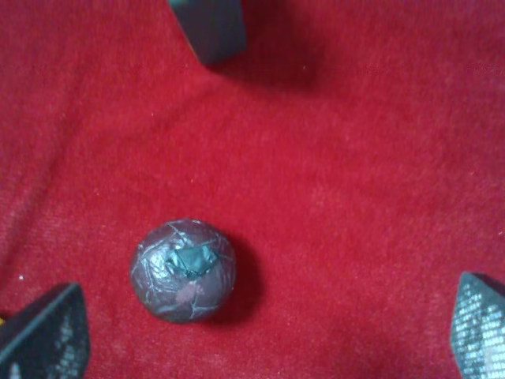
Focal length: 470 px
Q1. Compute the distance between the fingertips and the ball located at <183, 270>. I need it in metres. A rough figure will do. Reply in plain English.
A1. 0.14 m away.

